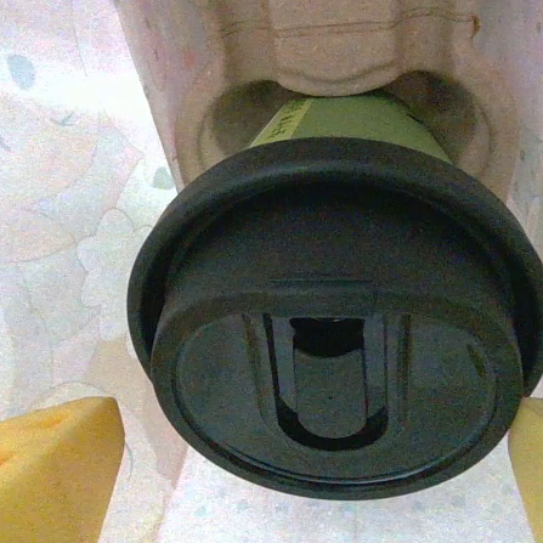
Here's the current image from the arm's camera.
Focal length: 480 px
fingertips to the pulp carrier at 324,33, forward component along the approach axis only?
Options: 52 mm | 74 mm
74 mm

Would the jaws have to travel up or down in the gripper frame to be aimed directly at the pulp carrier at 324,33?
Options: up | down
up

